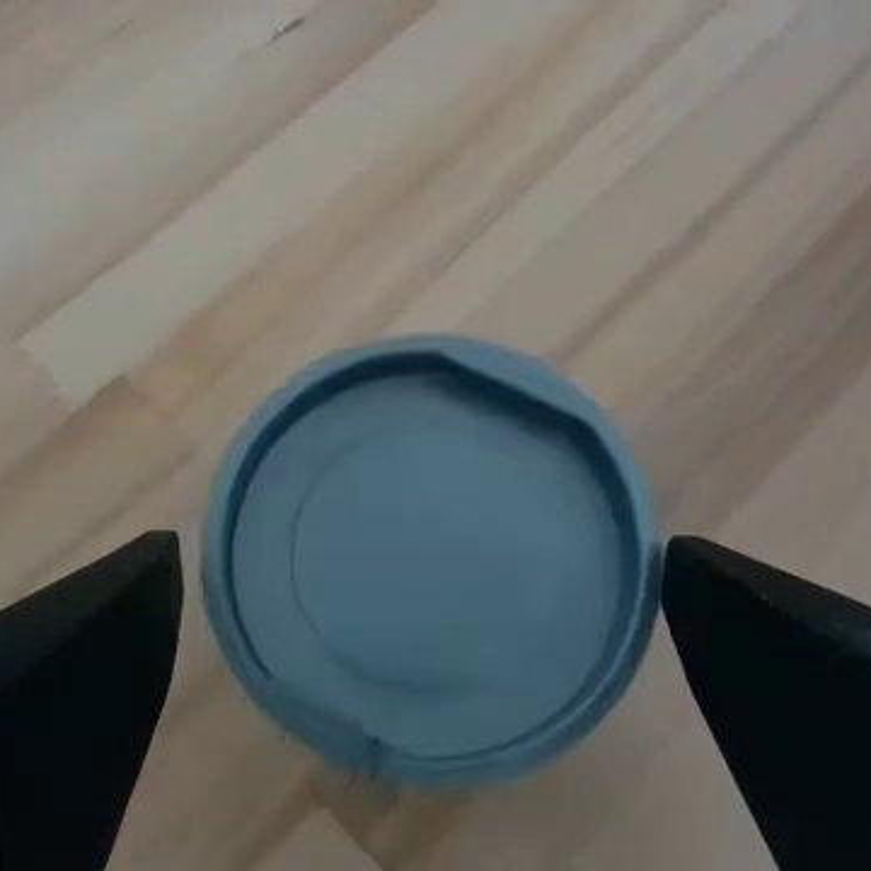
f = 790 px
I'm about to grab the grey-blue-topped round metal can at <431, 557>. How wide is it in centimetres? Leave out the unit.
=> 6.4
